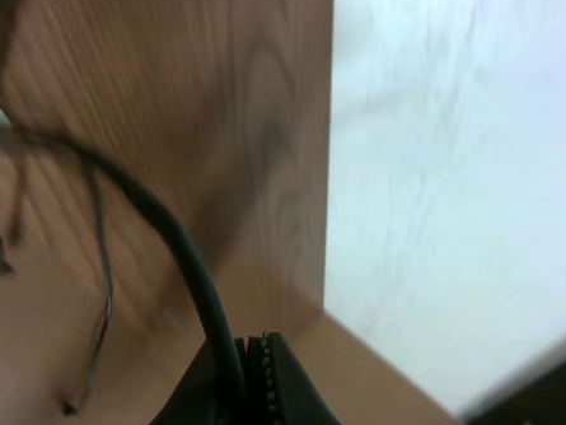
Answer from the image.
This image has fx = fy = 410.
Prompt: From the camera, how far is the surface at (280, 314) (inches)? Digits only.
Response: 32.9

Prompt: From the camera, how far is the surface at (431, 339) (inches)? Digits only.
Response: 29.3

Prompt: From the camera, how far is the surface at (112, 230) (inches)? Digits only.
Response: 14.2

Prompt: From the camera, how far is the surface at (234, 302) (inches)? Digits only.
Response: 25.2

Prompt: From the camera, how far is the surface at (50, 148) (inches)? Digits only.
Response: 10.7

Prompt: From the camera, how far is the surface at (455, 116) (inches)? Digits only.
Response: 16.1

